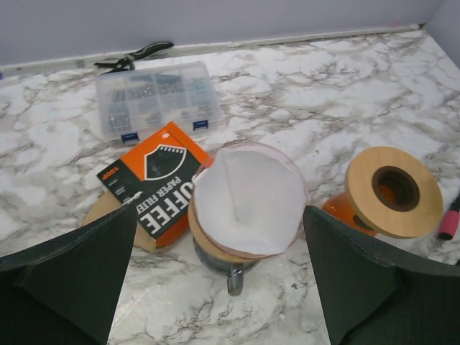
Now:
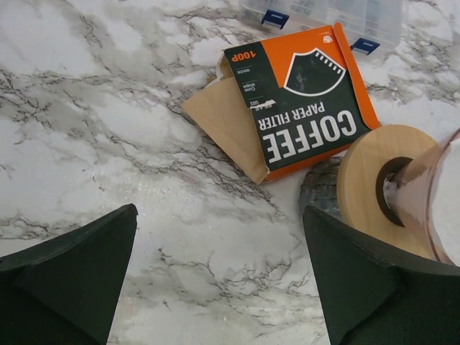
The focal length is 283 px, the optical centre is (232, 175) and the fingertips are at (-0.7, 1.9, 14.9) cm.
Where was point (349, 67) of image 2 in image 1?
[187, 145]
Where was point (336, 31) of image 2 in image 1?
[170, 127]
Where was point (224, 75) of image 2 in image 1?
[108, 188]
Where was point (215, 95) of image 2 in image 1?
[103, 205]
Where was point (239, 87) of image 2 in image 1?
[113, 194]
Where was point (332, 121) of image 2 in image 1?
[189, 185]
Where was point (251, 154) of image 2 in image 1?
[141, 233]
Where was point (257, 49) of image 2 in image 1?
[119, 164]
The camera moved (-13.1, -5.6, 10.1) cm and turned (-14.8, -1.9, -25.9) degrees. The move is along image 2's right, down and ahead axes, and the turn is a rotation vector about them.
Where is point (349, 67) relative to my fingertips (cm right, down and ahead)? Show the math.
Same point in image 1: (187, 145)
Lens distortion: small
With the camera's turn undone = (187, 145) rotated by (14.8, 1.9, 25.9) degrees = (229, 54)
Disparity in x = 229 − 349 = -120 px
Pixels from centre = 229 − 232 = -3 px
Depth = (focal length × move right − pixels from centre × move ahead) ÷ disparity = (283 × (-13.1) − (-3) × 10.1) ÷ (-120) = (-3707.3 − (-30.3)) ÷ (-120) = -3677 ÷ (-120) = 30.6 cm
Right of the camera ≈ 12.9 cm
Down from the camera ≈ -11.9 cm
From the fingertips = (right, down, depth) − fingertips = (12.9, -11.9, 30.6) − (-0.7, 1.9, 14.9) = (13.6, -13.8, 15.7) cm
Between the fingers? no
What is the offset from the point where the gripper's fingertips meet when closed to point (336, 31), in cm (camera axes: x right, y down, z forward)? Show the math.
Same point in image 1: (170, 127)
Lens distortion: small
With the camera's turn undone = (170, 127) rotated by (14.8, 1.9, 25.9) degrees = (221, 26)
Disparity in x = 221 − 336 = -115 px
Pixels from centre = 221 − 232 = -11 px
Depth = (focal length × move right − pixels from centre × move ahead) ÷ disparity = (283 × (-13.1) − (-11) × 10.1) ÷ (-115) = (-3707.3 − (-111.1)) ÷ (-115) = -3596.2 ÷ (-115) = 31.3 cm
Right of the camera ≈ 11.7 cm
Down from the camera ≈ -16.2 cm
From the fingertips = (right, down, depth) − fingertips = (11.7, -16.2, 31.3) − (-0.7, 1.9, 14.9) = (12.4, -18.1, 16.4) cm
Between the fingers? no
